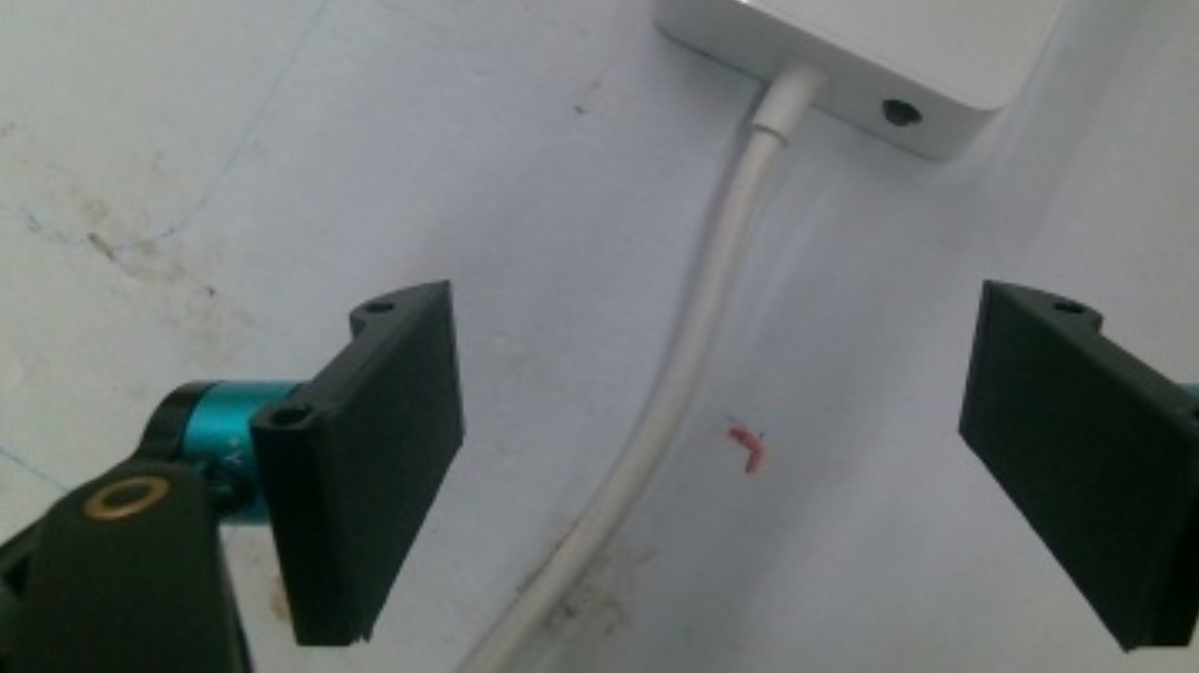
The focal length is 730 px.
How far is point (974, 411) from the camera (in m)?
0.118
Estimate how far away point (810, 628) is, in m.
0.164
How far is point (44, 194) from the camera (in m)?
0.190
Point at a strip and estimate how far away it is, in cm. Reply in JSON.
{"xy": [877, 11], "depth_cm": 15.1}
